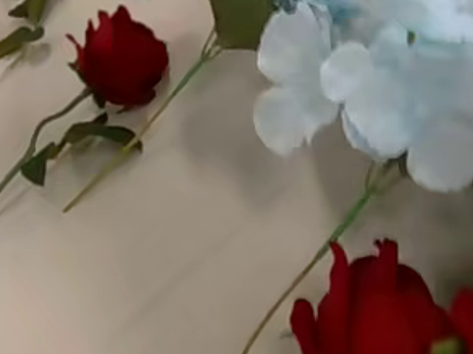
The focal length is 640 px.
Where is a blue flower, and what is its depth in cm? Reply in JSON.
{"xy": [438, 109], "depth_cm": 25.0}
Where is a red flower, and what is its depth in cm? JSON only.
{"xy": [372, 345], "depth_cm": 24.9}
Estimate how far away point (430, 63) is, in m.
0.250
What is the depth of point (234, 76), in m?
0.485
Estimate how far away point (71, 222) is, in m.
0.506
